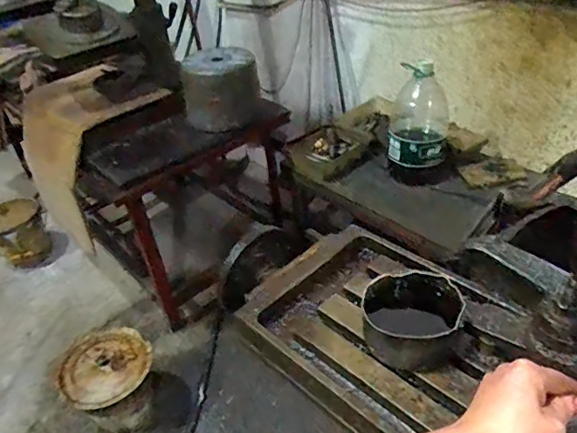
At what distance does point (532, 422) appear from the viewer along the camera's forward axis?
366 mm

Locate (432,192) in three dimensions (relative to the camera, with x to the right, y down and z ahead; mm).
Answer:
(449, -75, 1526)

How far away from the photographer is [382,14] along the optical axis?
203.5 cm

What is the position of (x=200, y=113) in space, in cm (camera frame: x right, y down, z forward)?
(-27.5, -32.0, 152.7)

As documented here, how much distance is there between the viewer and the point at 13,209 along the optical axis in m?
2.038

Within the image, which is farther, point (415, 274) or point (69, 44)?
point (69, 44)

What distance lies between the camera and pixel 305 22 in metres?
2.105

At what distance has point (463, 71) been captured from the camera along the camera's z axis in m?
1.673

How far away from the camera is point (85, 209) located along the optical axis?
217.8 cm

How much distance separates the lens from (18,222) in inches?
79.63

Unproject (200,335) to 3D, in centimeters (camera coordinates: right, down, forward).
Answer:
(-30.6, 41.4, 169.3)

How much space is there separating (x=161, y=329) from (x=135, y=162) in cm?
62.0

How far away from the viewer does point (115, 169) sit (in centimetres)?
143.3

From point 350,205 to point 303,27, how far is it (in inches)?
39.17

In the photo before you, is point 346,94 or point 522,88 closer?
point 522,88

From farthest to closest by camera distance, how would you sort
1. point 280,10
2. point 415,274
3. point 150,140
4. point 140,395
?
point 280,10
point 150,140
point 140,395
point 415,274

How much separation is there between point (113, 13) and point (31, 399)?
49.86 inches

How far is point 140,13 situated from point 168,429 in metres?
1.376

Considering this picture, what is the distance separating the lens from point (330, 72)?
2.248 metres

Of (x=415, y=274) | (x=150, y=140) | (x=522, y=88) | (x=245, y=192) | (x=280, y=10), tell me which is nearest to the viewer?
(x=415, y=274)

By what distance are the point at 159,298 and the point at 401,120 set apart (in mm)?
1050

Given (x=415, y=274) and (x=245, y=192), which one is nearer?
(x=415, y=274)

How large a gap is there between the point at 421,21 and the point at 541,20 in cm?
57.8
